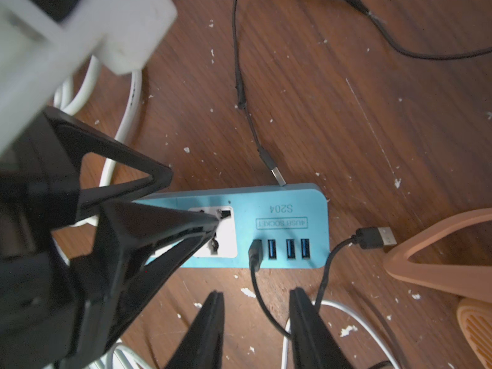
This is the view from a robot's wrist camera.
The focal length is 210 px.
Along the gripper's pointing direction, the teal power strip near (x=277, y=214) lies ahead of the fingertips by 4.9 cm.
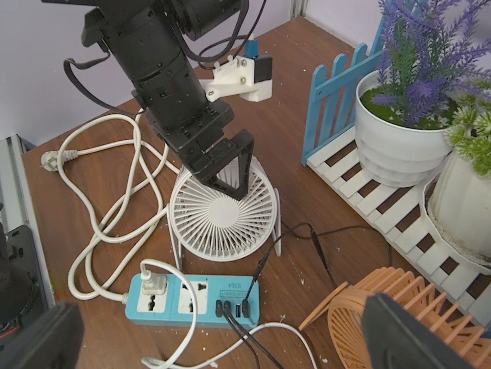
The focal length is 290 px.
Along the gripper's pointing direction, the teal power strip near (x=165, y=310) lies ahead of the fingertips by 16.4 cm.
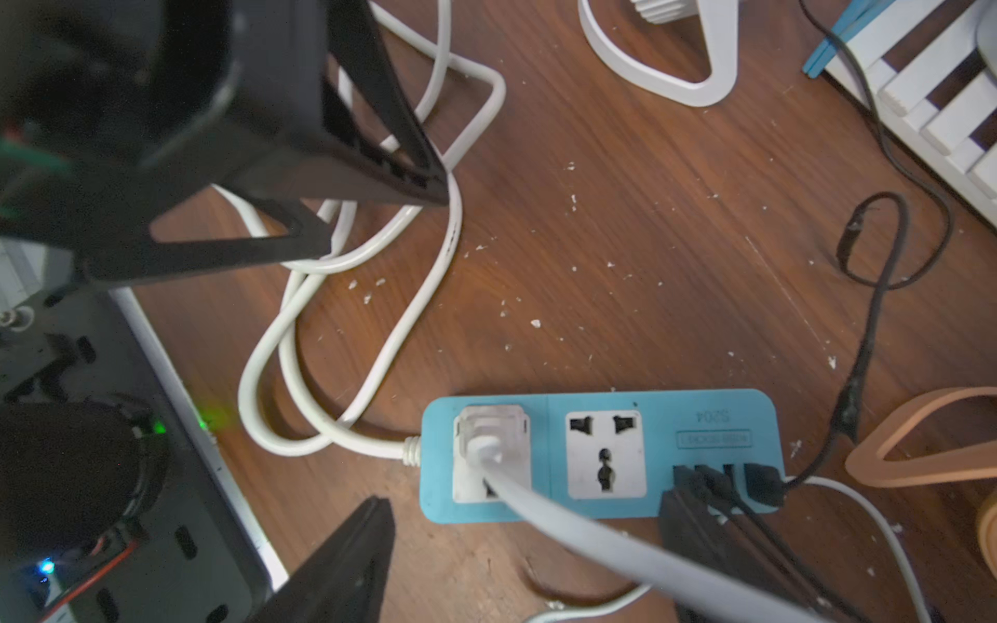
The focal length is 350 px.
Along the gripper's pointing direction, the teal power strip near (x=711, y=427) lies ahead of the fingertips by 5.1 cm.
